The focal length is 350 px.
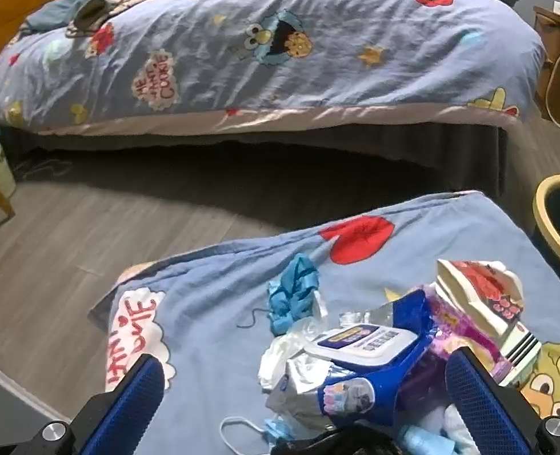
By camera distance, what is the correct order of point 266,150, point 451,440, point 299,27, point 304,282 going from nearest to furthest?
1. point 451,440
2. point 304,282
3. point 299,27
4. point 266,150

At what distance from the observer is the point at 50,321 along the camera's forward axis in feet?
2.181

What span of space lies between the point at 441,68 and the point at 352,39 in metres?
0.181

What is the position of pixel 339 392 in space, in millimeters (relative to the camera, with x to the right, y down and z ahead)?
(34, 96, 187)

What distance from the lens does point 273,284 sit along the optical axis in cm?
37.1

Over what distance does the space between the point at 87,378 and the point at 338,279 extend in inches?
20.58

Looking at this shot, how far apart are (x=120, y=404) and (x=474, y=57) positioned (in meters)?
0.587

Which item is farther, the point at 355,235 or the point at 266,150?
the point at 266,150

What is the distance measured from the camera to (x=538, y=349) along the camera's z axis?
254 millimetres

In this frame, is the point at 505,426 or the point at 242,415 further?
the point at 242,415

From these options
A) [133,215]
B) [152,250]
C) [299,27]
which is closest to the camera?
[299,27]

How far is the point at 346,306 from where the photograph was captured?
349mm

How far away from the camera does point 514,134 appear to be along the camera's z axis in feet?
3.522

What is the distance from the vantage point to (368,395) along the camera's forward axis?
0.582 feet

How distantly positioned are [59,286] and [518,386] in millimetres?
919

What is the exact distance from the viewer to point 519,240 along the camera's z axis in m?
0.375

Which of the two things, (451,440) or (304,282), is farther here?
(304,282)

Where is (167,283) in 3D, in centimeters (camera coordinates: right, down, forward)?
(-12.8, 6.2, 38.3)

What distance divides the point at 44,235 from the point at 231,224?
0.618 metres

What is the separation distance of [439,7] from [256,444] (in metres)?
0.683

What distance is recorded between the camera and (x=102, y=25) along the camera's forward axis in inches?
33.21

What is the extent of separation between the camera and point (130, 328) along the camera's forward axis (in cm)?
34.8

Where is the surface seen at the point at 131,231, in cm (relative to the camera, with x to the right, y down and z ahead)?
(-38.3, 0.6, 85.3)
